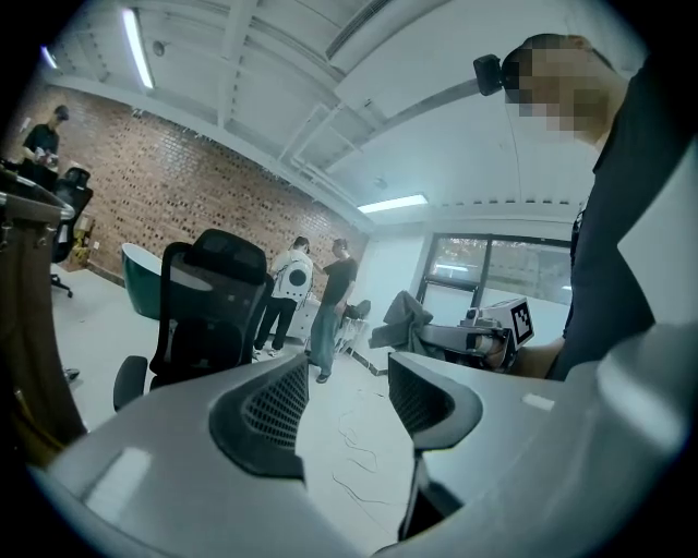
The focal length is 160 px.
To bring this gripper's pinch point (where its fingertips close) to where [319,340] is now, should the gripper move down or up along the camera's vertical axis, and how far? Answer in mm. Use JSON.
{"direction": "down", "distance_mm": 704}

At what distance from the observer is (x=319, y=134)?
1747 millimetres

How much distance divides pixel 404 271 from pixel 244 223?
2643 millimetres

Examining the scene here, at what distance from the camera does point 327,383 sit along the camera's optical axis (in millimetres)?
1789

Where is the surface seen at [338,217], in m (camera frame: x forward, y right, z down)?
(3.144, -0.216, -1.175)

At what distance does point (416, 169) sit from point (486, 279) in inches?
72.87

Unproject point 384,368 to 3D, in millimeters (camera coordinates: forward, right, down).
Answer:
(2420, 560, 1486)

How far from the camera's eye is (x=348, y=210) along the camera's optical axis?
122.22 inches

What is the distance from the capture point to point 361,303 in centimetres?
303.6

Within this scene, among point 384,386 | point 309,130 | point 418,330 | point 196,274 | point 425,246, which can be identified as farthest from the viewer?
point 425,246

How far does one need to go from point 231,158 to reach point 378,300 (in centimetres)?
332.8

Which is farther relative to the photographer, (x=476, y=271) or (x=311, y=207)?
(x=311, y=207)

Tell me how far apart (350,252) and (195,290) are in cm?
301.9

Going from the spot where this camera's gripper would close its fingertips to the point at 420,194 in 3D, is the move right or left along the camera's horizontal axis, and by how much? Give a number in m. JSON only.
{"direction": "right", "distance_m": 0.815}

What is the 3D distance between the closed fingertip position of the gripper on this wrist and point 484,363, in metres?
0.196

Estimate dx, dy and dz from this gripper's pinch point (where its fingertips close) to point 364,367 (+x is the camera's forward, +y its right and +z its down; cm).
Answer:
(246.6, 25.0, 149.3)

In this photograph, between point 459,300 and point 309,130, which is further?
point 459,300

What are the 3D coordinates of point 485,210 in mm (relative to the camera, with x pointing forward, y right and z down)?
(1878, 1955, -948)

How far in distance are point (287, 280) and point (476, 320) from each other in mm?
1719

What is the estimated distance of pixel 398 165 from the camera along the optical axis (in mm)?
1882

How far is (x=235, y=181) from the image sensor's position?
1931 mm

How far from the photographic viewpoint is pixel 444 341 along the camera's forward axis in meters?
0.175

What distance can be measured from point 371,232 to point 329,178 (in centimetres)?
155.7

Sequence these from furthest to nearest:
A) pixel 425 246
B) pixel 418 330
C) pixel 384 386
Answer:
pixel 425 246 > pixel 384 386 > pixel 418 330

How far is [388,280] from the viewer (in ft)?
9.527

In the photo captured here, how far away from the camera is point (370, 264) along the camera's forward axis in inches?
131.18

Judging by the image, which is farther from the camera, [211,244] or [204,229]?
[204,229]
